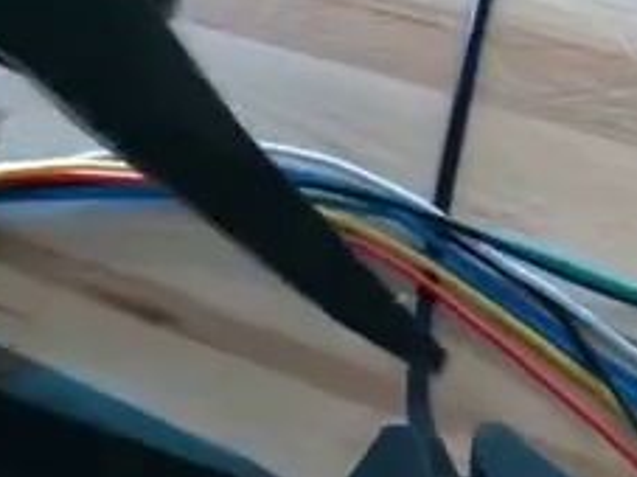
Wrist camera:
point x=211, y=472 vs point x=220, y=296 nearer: Point x=211, y=472
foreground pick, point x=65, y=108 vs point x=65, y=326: Point x=65, y=108
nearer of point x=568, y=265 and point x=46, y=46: Point x=46, y=46
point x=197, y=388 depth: 20 cm
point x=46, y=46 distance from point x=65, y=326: 12 cm
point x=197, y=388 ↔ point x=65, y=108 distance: 10 cm
